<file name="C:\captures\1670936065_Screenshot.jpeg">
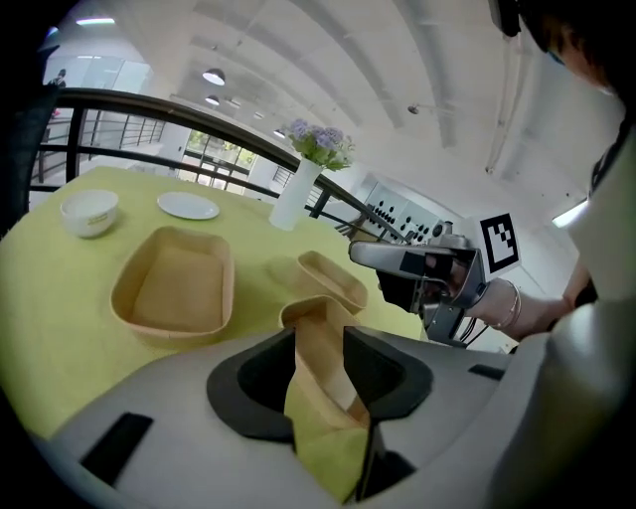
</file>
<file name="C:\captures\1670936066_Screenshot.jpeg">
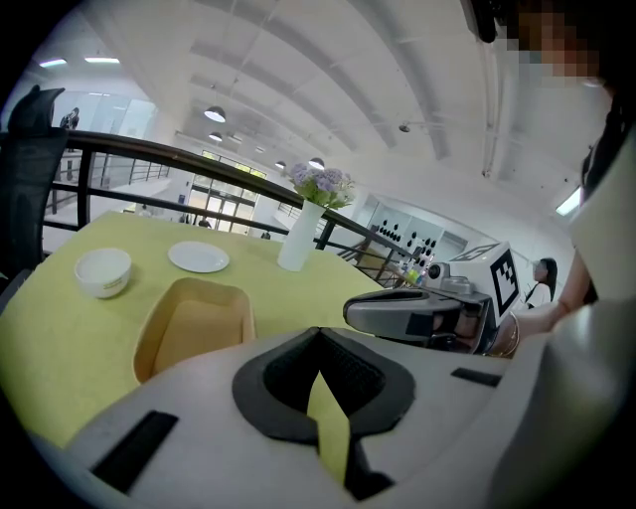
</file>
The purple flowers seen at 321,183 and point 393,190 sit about 4.29 m from each other.
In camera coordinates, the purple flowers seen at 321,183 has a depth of 0.38 m.
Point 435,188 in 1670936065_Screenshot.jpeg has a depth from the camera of 2.98 m.
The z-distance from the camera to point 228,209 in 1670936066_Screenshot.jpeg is 4.85 m.
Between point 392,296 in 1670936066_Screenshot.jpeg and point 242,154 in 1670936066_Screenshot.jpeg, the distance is 6.85 m.
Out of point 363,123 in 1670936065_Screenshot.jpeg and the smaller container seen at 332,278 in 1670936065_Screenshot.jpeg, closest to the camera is the smaller container seen at 332,278 in 1670936065_Screenshot.jpeg.
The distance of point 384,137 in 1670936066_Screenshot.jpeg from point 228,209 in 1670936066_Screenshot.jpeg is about 5.57 m.
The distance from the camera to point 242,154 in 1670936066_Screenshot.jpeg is 4.87 m.
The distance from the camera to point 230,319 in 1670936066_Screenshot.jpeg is 0.21 m.
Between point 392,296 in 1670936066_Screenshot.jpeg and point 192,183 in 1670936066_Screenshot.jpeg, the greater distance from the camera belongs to point 192,183 in 1670936066_Screenshot.jpeg.
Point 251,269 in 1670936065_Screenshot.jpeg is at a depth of 0.25 m.
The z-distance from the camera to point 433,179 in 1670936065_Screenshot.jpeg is 2.98 m.
